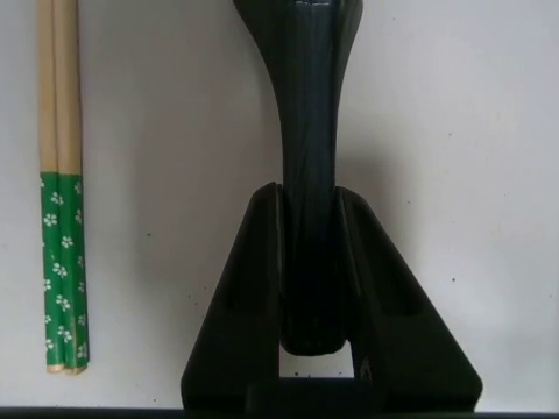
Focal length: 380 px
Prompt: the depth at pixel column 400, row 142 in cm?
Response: Approximately 15.6 cm

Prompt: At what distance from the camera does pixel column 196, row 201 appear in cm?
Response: Approximately 15.0 cm

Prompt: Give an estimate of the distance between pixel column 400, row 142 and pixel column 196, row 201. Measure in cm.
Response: Approximately 8.6 cm

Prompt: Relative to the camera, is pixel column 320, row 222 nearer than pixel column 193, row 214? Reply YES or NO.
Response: YES

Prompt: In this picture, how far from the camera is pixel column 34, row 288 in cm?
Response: Approximately 14.5 cm

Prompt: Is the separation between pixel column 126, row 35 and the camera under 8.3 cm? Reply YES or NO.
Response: NO

